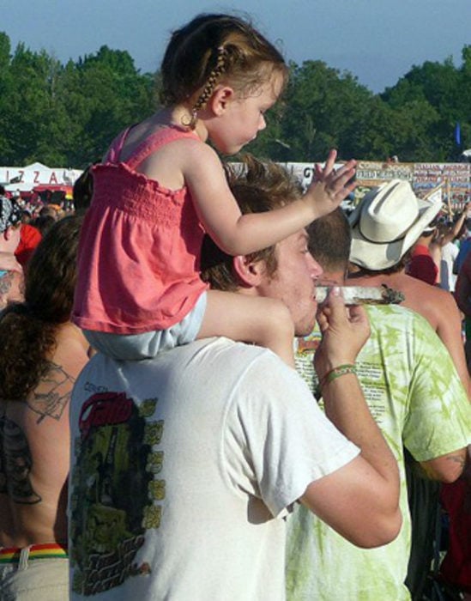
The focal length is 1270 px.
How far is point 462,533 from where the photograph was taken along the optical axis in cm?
497

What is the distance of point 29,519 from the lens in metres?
3.68

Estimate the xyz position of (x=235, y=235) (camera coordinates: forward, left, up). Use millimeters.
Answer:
(2979, 0, 152)

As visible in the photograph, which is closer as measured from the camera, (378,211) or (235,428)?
(235,428)

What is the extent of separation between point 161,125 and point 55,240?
24.4 inches

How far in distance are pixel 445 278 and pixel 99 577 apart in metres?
13.1

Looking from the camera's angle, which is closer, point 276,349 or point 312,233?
point 276,349

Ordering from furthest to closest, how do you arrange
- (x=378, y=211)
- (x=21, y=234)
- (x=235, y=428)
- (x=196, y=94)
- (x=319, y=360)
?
(x=21, y=234) > (x=378, y=211) > (x=196, y=94) > (x=319, y=360) > (x=235, y=428)

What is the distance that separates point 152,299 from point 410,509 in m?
1.91

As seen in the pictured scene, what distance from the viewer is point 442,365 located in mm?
3572

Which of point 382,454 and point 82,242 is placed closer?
point 382,454

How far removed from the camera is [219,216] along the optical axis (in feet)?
10.2

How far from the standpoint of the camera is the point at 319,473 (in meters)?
2.39

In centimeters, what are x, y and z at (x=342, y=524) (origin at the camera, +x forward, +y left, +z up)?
(246, -21, -43)

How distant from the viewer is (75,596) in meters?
2.64

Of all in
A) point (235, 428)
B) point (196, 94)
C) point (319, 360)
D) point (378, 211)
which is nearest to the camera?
point (235, 428)

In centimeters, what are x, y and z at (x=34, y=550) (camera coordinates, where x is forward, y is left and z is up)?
(363, 57, -72)

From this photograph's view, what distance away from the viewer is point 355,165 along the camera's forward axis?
3.27 m

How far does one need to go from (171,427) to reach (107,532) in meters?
0.28

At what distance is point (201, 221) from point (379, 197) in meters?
2.49

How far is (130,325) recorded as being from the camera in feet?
9.47

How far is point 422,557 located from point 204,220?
203 centimetres

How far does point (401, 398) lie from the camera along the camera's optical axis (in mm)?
3498
